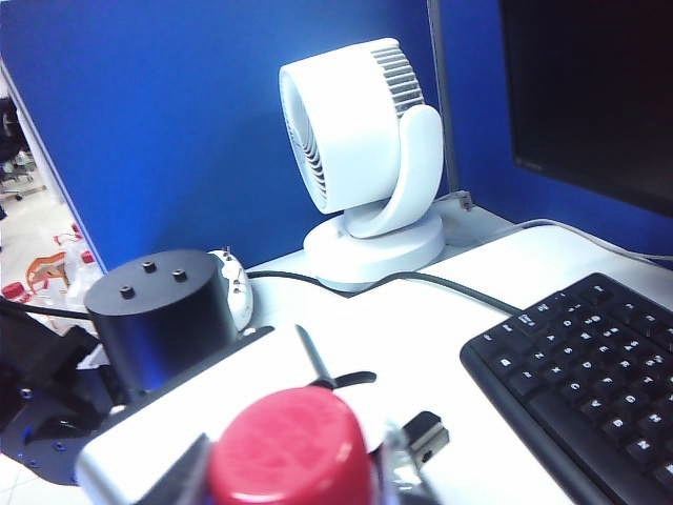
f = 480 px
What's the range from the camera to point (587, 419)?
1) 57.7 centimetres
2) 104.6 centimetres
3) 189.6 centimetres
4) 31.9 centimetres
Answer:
4) 31.9 centimetres
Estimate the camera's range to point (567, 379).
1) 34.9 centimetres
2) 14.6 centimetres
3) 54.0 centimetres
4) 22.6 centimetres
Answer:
1) 34.9 centimetres
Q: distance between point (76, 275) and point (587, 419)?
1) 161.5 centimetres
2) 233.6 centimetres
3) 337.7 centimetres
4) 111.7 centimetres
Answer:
2) 233.6 centimetres
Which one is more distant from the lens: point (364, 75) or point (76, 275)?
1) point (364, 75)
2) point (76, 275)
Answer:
2) point (76, 275)
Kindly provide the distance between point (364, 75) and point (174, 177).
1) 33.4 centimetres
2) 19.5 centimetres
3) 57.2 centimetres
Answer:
1) 33.4 centimetres
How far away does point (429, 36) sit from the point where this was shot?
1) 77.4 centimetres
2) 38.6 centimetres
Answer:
1) 77.4 centimetres
